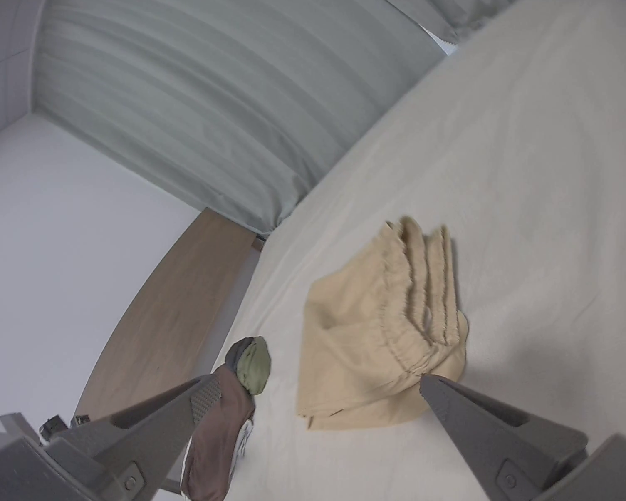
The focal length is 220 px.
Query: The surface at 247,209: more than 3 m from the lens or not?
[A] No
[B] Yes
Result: [A] No
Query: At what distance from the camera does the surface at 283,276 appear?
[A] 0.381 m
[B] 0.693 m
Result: [B] 0.693 m
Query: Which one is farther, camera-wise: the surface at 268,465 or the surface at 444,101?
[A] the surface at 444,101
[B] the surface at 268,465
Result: [A] the surface at 444,101
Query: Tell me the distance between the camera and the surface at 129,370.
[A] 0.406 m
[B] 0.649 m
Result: [B] 0.649 m
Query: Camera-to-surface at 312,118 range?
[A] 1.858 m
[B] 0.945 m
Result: [B] 0.945 m
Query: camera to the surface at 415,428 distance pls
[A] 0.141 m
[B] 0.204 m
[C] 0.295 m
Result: [A] 0.141 m
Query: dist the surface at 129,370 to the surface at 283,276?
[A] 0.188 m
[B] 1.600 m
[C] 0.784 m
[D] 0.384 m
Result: [C] 0.784 m
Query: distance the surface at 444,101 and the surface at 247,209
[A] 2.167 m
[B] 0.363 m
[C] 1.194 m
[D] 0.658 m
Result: [C] 1.194 m
